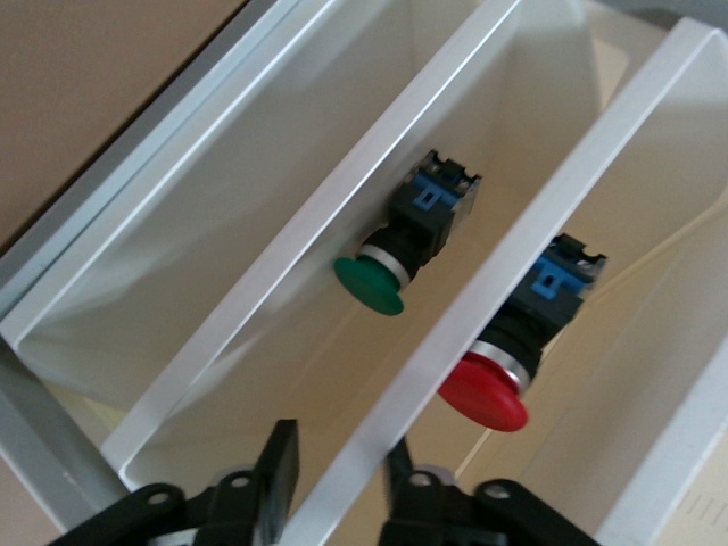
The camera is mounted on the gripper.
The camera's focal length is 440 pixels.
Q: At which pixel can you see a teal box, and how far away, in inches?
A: There isn't a teal box in this view.
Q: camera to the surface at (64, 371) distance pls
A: 7.0 inches
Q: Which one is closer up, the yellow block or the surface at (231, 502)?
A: I don't see a yellow block.
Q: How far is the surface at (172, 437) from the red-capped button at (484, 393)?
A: 4.6 inches
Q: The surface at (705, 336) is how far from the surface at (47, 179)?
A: 9.6 inches
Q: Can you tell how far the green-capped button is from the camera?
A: 7.7 inches
